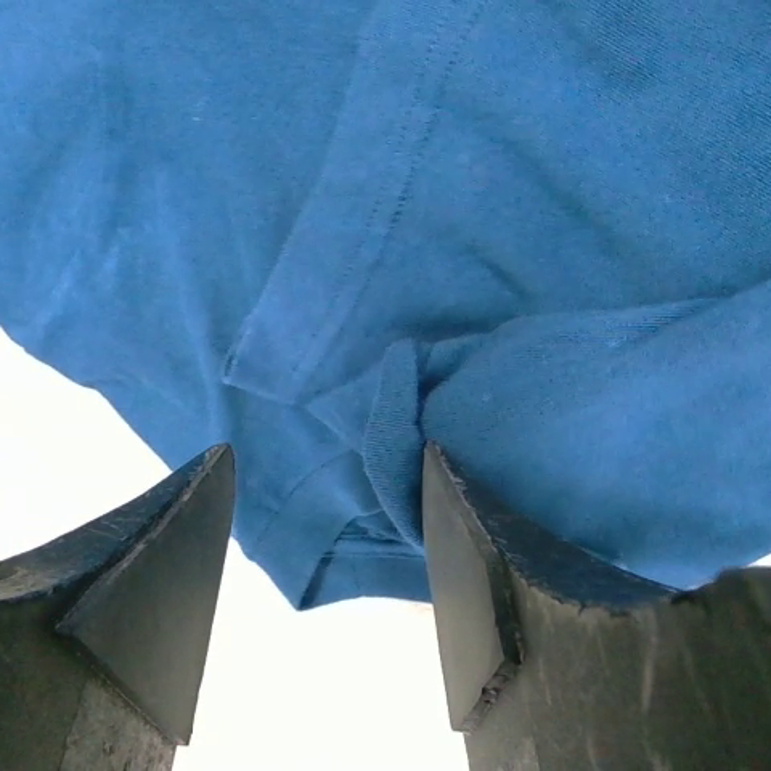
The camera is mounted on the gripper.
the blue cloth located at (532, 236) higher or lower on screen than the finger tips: Higher.
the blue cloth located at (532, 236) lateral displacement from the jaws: Right: 53 millimetres.
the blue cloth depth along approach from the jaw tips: 52 millimetres.
